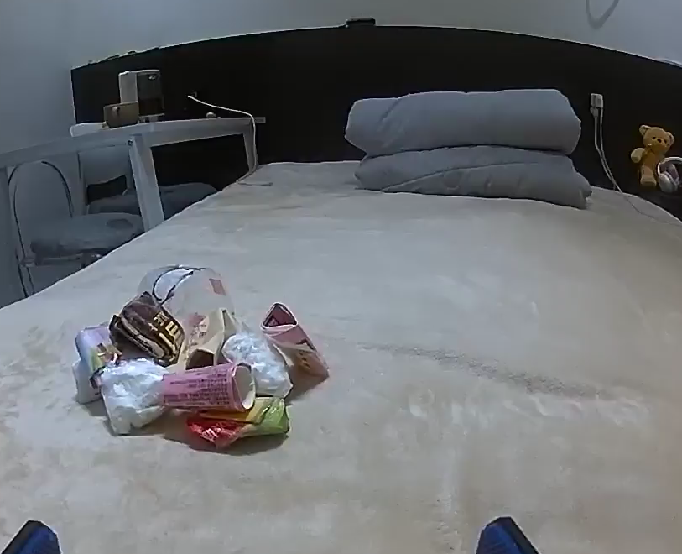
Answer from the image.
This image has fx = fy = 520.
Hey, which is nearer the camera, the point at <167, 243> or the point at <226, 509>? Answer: point at <226, 509>
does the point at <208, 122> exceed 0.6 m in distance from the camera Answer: Yes
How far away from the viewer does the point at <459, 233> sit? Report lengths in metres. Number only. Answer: 0.91
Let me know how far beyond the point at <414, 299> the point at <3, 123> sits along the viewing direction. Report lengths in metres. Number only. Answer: 1.12
